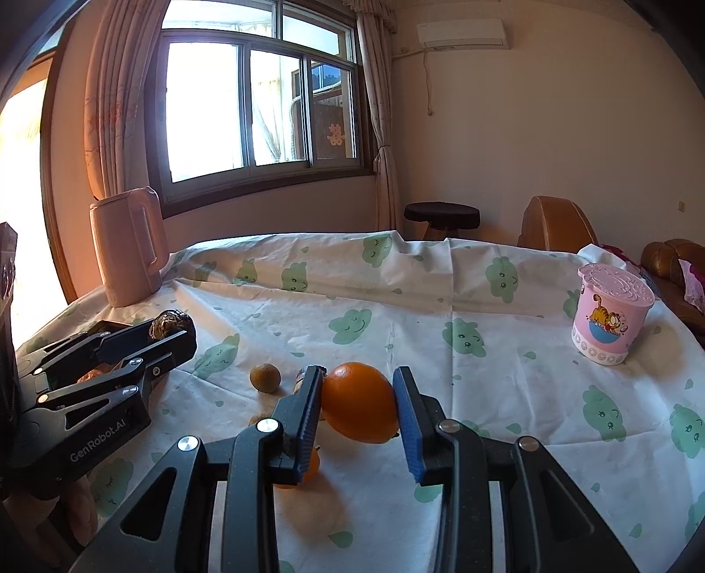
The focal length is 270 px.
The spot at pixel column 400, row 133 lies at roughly 83.3 in from the camera.
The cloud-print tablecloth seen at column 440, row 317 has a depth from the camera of 11.7 in.
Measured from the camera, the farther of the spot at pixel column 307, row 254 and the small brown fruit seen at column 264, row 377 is the spot at pixel column 307, row 254.
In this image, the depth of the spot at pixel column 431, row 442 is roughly 2.8 in.
